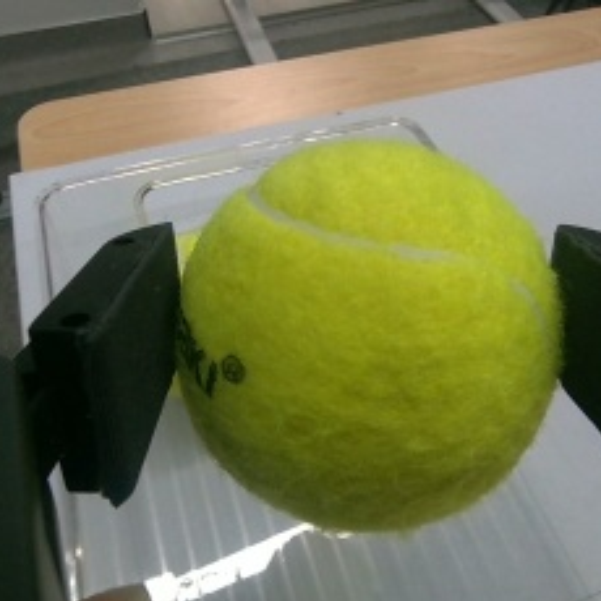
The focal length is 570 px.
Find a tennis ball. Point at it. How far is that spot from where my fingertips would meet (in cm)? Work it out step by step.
Where the fingertips would meet: at (351, 289), depth ≈ 10.8 cm
Tennis ball: at (374, 341), depth ≈ 6.6 cm
Forward = object depth - fingertip depth = 6.6 - 10.8 = -4.2 cm
Right of the fingertips ≈ 0.1 cm
Down from the fingertips ≈ 0.8 cm
Distance = √(forward² + right² + down²) = √((-4.2)² + 0.1² + 0.8²) = 4.3 cm
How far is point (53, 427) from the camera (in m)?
0.08
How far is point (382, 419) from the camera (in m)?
0.07
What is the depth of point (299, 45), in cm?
164.6
